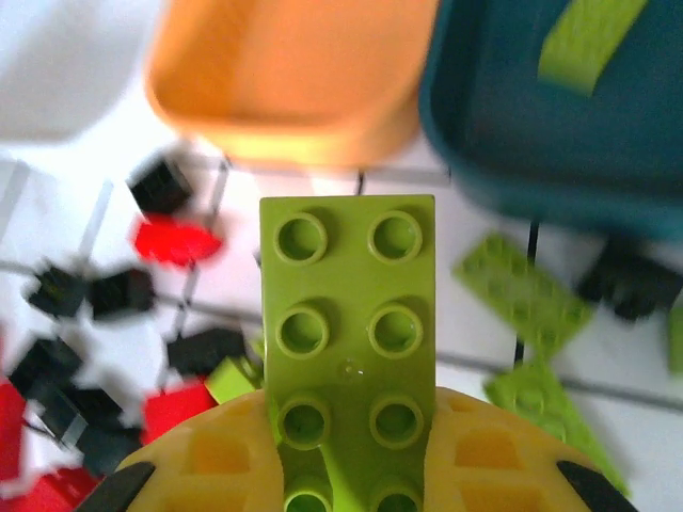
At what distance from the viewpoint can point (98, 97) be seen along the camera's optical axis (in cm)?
34.5

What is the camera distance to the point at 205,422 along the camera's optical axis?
0.073 meters

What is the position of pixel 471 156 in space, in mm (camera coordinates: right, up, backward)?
(74, 59, -238)

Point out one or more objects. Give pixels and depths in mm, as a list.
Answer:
- lime-green two-by-four brick [349,304]: 75 mm
- green brick [589,43]: 215 mm
- dark teal tray [534,128]: 232 mm

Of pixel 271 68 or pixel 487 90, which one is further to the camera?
pixel 271 68

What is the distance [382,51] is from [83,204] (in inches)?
9.73

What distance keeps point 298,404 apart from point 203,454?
0.057 ft

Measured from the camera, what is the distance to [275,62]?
0.297m

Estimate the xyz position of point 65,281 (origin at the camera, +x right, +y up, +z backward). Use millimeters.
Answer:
(-186, -14, -282)

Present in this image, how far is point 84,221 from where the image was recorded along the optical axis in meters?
0.315

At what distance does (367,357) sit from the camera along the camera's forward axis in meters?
0.075

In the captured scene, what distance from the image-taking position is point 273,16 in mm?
309

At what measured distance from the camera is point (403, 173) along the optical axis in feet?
0.819

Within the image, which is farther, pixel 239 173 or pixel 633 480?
pixel 239 173

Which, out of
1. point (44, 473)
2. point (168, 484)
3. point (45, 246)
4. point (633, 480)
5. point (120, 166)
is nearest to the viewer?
point (168, 484)

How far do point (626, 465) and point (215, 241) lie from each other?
0.239 metres

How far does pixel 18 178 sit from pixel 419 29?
1.119 feet

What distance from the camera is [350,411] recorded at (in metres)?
0.074
